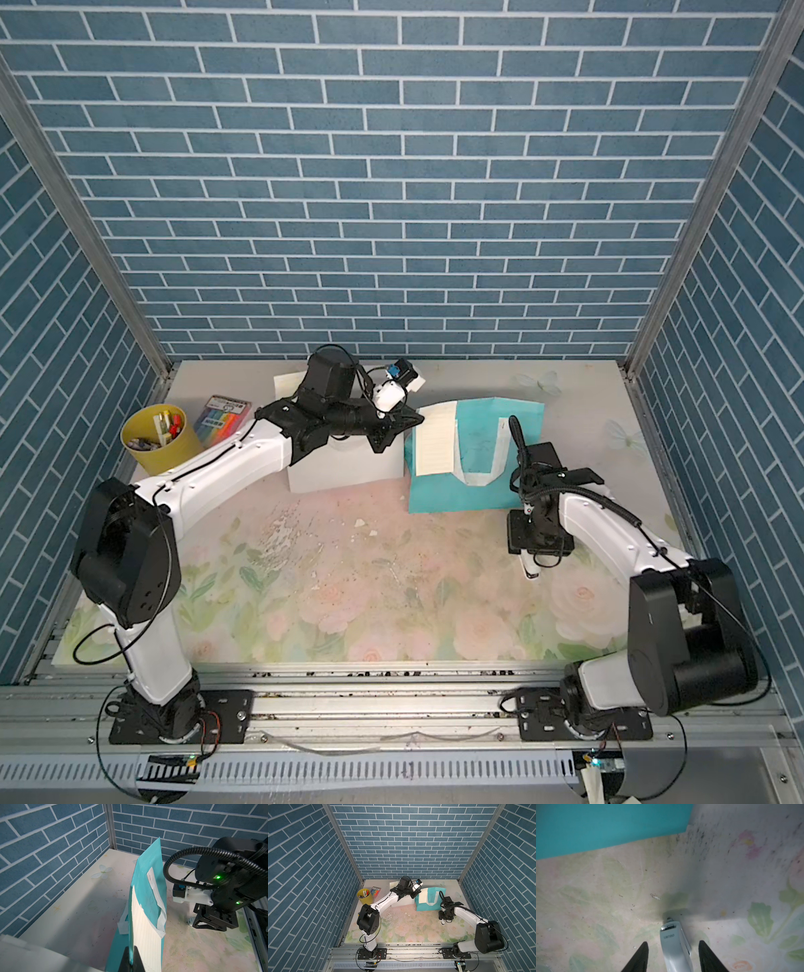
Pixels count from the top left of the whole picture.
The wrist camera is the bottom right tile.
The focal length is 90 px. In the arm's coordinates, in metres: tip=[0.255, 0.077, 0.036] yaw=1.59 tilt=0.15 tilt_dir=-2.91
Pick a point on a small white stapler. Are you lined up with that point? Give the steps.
Small white stapler: at (675, 946)
Spot straight below the gripper: (672, 945)
Gap right in the image ~ 0.003 m
Gap up in the image ~ 0.004 m
Image right, in the arm's axes = (cos(yaw), sin(yaw)) = (cos(1.59), sin(1.59)) = (-0.019, 1.000)
Image up, in the arm's axes = (-sin(yaw), cos(yaw)) = (-1.000, -0.019)
Move = gap right * image right + gap up * image up = 0.003 * (-0.019, 1.000) + 0.004 * (-1.000, -0.019) = (-0.004, 0.003) m
Target = tip + move = (0.255, 0.077) + (-0.004, 0.003) = (0.251, 0.080) m
Distance to move = sqrt((-0.004)**2 + 0.003**2) = 0.005 m
Lined up (within 0.02 m)? 0.005 < 0.02, so yes
